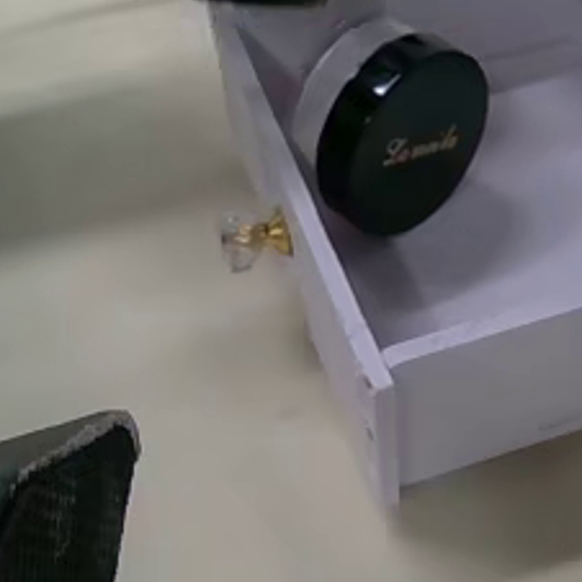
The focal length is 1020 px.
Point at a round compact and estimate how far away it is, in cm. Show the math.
Position in the image: (395, 101)
Edges: (339, 211), (433, 37)
Size in pixels = sqrt((433 - 339)^2 + (211 - 37)^2) = 198 px
Physical size ≈ 5.1 cm
Distance from the camera = focal length * physical size / size in pixels = 1020 * 5.1 / 198 = 26.3 cm
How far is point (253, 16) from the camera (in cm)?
28.9
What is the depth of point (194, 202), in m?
0.325
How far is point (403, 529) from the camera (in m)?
0.252
